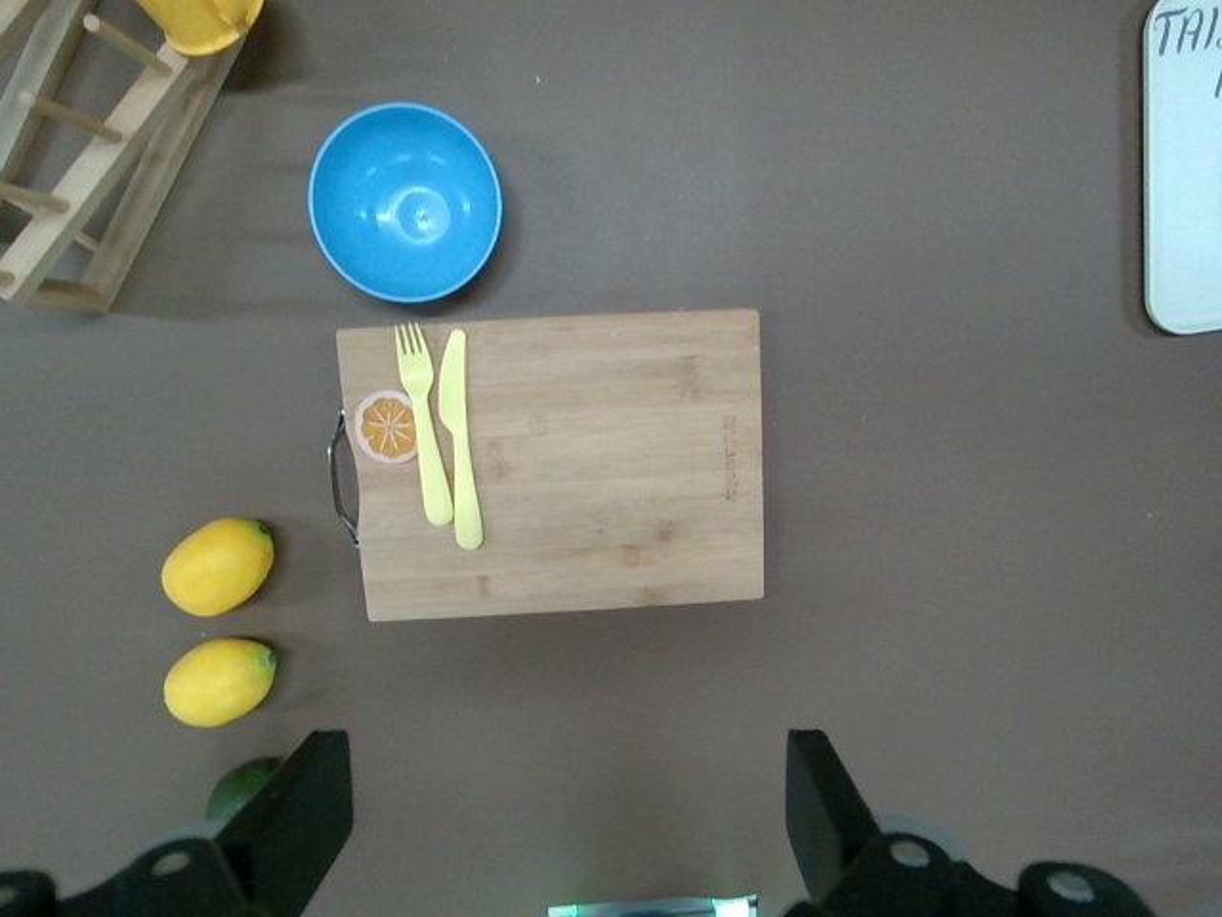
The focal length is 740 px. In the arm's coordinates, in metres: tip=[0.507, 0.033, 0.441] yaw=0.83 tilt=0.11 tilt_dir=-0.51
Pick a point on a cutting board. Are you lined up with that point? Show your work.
Cutting board: at (617, 430)
Going straight down, the gripper lands at: (589, 438)
Gap right in the image ≈ 0.022 m
Gap up in the image ≈ 0.006 m
Image right, in the arm's axes = (cos(yaw), sin(yaw)) = (cos(0.83), sin(0.83)) = (0.675, 0.738)
Image up, in the arm's axes = (-sin(yaw), cos(yaw)) = (-0.738, 0.675)
Move = gap right × image right + gap up × image up = 0.022 × (0.675, 0.738) + 0.006 × (-0.738, 0.675) = (0.010, 0.020) m
Target = tip + move = (0.507, 0.033) + (0.010, 0.020) = (0.517, 0.053) m
Distance to move = √(0.010² + 0.020²) = 0.022 m
Lined up (within 0.02 m)? 0.022 ≥ 0.02, so no
